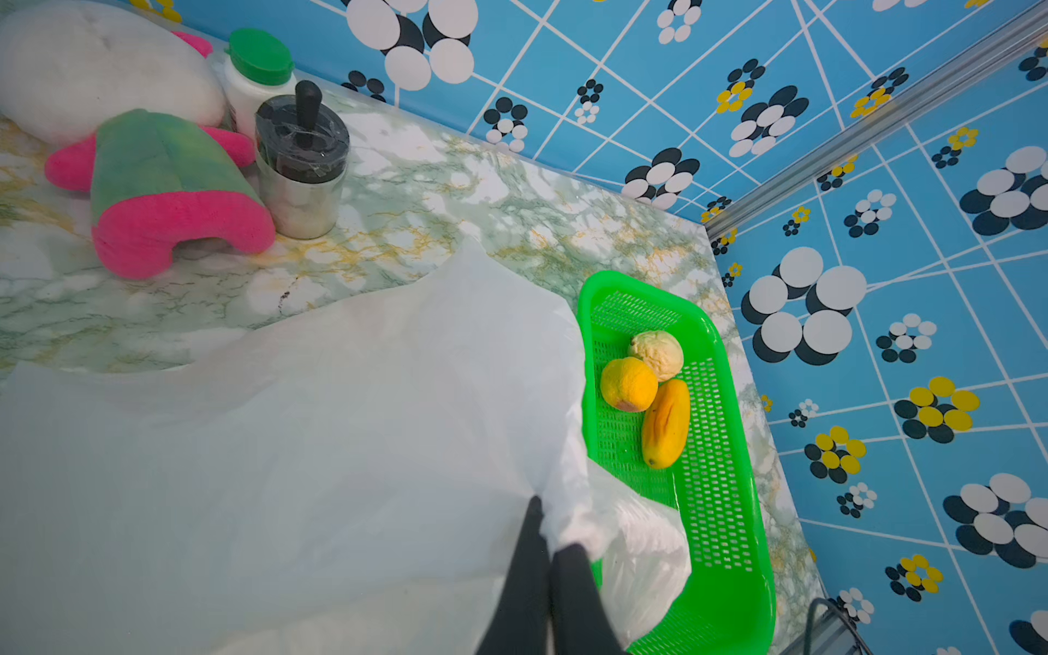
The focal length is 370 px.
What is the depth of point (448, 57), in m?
0.463
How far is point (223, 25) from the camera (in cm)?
39.5
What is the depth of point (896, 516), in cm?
58.8
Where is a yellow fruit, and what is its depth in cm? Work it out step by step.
Position in the image: (667, 417)
Edges: (655, 469), (677, 379)
Apparent size = √((677 − 655)² + (469 − 379)²) = 93 px
Real size ≈ 12.1 cm
Depth = focal length × real size / apparent size = 370 × 12.1 / 93 = 48.1 cm
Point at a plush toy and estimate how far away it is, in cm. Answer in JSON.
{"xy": [161, 183], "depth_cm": 25.1}
